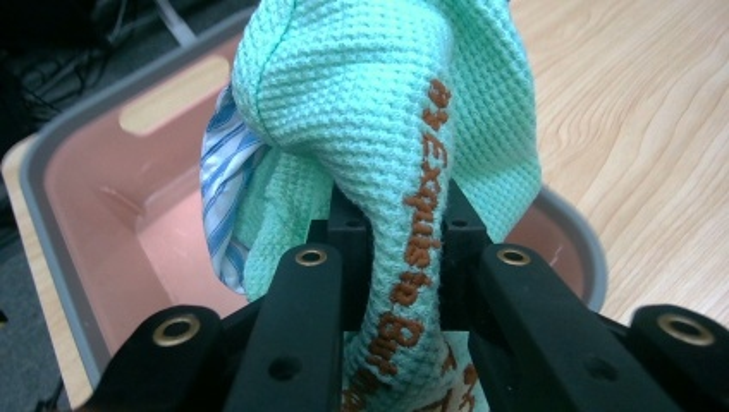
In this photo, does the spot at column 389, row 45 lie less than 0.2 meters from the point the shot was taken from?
yes

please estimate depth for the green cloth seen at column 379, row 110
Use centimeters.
7.9 centimeters

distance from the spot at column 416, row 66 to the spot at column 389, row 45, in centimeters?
0.8 centimeters

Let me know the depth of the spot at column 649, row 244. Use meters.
0.239 meters

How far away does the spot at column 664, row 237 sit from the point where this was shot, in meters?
0.239 meters

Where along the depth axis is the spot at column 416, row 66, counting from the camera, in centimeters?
8.1 centimeters

